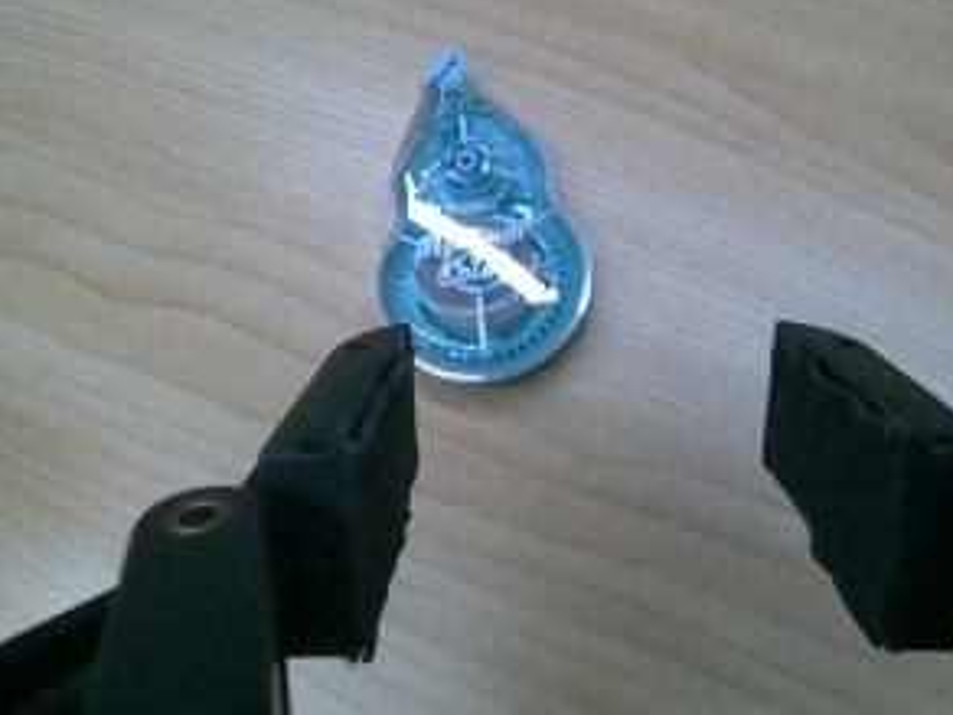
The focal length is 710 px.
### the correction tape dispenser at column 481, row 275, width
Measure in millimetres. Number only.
46

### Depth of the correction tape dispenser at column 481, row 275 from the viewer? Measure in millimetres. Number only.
163

